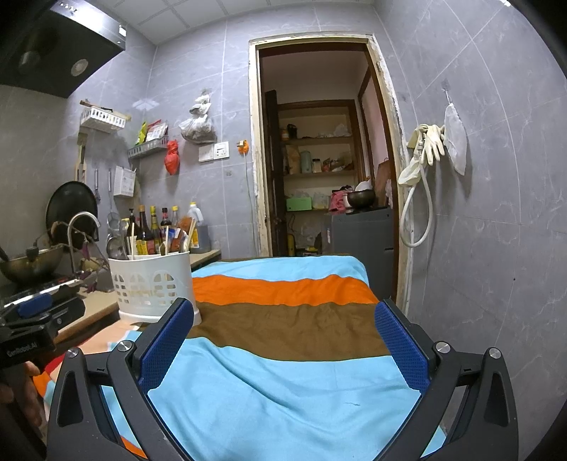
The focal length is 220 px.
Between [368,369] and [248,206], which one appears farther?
[248,206]

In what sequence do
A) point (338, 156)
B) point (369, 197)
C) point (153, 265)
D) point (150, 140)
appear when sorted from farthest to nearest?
point (338, 156) → point (369, 197) → point (150, 140) → point (153, 265)

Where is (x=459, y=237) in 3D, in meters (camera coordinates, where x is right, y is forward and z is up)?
(0.700, 0.648, -0.004)

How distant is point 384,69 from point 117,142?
5.083ft

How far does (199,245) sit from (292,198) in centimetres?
136.7

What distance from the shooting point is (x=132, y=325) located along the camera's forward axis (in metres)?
0.31

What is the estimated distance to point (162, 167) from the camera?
3.563 feet

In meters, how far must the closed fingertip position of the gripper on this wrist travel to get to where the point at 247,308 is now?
0.29

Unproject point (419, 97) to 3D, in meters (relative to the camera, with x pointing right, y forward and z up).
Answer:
(0.680, 0.750, 0.689)

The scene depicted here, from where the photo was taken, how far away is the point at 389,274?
1.36m

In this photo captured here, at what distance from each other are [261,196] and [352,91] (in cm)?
189.5

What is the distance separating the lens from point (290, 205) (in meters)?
2.20

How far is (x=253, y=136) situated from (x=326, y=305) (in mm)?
912

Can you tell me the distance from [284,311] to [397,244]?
3.013 feet

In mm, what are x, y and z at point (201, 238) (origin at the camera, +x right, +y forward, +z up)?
(-388, 1015, -7)

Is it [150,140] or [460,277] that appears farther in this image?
[150,140]

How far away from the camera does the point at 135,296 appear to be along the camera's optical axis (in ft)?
1.04

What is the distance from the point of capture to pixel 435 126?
636 millimetres

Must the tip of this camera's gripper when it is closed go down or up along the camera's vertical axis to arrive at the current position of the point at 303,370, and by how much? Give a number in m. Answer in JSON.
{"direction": "down", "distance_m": 0.120}

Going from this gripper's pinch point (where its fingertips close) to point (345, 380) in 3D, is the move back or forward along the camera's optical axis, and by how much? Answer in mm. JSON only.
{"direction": "forward", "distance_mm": 64}

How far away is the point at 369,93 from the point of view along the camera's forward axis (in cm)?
154.5

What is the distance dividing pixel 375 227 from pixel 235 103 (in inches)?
44.56

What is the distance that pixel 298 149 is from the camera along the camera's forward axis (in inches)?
90.08

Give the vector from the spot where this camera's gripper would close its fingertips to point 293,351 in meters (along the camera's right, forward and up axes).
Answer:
(0.015, 0.129, -0.114)

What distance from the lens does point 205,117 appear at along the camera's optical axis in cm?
94.6

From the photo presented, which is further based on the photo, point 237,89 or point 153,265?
point 237,89

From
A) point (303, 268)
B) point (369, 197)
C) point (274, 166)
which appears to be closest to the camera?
point (303, 268)
